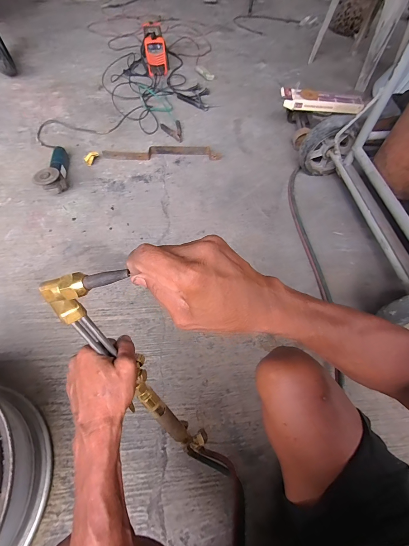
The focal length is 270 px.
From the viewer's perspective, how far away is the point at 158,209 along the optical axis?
3.448 ft

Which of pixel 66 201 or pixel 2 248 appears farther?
pixel 66 201

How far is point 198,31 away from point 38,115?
4.609 feet

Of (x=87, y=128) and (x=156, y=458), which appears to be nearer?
(x=156, y=458)

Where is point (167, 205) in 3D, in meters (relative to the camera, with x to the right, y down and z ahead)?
(-0.147, -0.267, 1.064)

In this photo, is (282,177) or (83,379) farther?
(282,177)

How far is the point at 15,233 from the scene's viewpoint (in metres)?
0.963

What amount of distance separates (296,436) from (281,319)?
248 mm

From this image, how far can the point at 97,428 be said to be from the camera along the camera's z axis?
29.3cm

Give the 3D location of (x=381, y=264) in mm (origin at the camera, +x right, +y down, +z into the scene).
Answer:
(629, -30, 962)

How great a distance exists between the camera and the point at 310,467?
380 millimetres

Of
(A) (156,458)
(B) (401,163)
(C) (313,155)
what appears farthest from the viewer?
(C) (313,155)

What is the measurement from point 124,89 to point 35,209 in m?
0.869

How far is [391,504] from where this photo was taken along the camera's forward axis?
14.13 inches

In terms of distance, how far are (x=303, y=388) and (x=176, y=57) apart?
210.1 cm

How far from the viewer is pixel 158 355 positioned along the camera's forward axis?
75.7cm

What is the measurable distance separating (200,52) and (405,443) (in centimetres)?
226.1

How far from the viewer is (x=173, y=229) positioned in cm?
101.0

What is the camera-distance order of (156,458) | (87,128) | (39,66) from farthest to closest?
(39,66) → (87,128) → (156,458)

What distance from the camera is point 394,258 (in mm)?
824

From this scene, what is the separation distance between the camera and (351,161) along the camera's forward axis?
1.073 meters

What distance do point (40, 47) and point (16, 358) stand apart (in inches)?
82.77

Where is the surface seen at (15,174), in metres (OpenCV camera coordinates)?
(-0.791, -0.410, 1.130)
